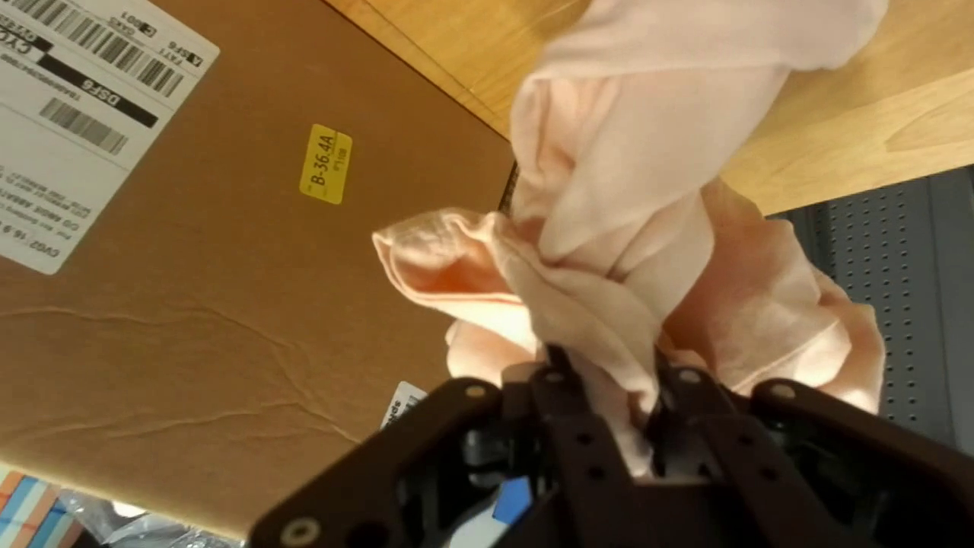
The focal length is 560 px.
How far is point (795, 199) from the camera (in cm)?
39.5
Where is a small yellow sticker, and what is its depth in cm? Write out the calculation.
Location: (326, 164)
Edges: (302, 159), (349, 168)
Size in the image = sqrt((349 - 302)**2 + (168 - 159)**2) = 48 px
Real size ~ 2.8 cm
Distance = focal length * real size / size in the image = 560 * 2.8 / 48 = 32.7 cm
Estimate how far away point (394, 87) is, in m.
0.39
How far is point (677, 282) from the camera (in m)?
0.16
